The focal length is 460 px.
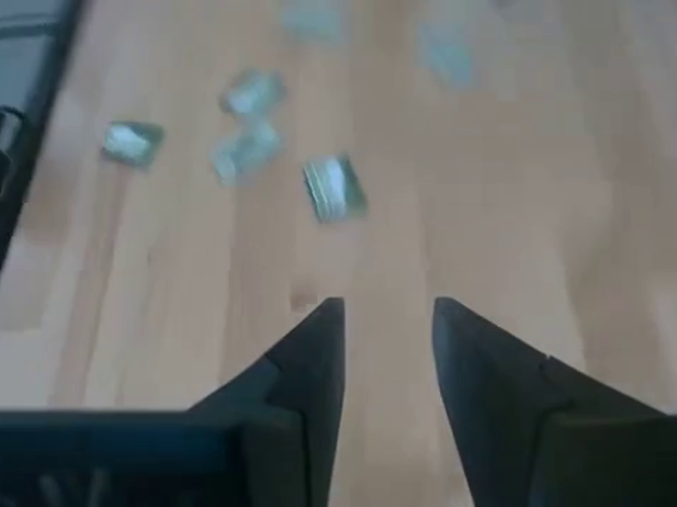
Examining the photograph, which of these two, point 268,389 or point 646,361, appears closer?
point 268,389

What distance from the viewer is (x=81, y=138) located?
0.404m

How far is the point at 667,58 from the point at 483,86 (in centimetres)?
15.6

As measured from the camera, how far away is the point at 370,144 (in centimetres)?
37.1

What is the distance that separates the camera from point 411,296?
1.023ft

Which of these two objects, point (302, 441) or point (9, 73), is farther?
point (9, 73)

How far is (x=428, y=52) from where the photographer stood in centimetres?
40.7

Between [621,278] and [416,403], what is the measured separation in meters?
0.161

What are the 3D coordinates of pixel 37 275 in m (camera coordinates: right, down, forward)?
(-0.229, 0.017, 0.347)

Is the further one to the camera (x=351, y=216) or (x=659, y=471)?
(x=351, y=216)

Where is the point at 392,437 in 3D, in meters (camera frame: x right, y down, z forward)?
(0.033, 0.110, 0.275)

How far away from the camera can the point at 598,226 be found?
0.321 m

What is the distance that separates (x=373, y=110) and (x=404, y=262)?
0.466 ft

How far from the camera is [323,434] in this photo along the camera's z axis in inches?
3.15

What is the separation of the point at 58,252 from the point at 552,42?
17.60 inches

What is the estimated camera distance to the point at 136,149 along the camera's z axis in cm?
38.8

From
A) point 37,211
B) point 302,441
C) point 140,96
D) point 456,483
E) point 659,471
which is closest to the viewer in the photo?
point 659,471

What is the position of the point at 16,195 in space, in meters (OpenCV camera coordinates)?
(-0.269, -0.049, 0.381)

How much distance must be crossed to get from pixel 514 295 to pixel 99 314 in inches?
11.43

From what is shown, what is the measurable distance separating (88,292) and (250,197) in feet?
0.454

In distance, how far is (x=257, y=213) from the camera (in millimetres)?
353

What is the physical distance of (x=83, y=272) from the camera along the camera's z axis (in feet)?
1.131

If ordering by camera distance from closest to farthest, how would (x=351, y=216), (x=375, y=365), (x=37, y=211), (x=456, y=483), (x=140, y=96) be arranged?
(x=456, y=483) < (x=375, y=365) < (x=351, y=216) < (x=37, y=211) < (x=140, y=96)
